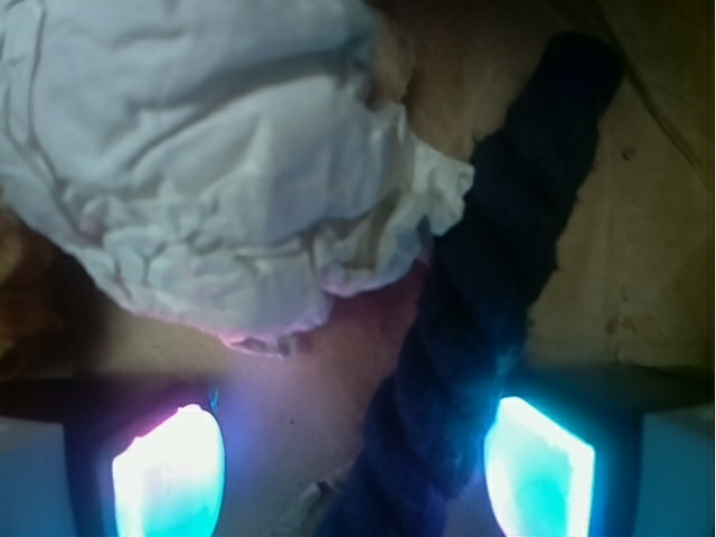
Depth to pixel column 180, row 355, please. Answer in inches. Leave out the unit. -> 2.7
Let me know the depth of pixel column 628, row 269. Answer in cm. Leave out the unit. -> 6.3
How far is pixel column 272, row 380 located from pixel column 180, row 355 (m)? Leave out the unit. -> 0.018
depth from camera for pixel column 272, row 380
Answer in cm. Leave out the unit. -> 6.7
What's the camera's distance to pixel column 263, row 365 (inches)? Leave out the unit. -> 2.6
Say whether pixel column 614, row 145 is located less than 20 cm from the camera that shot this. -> Yep.
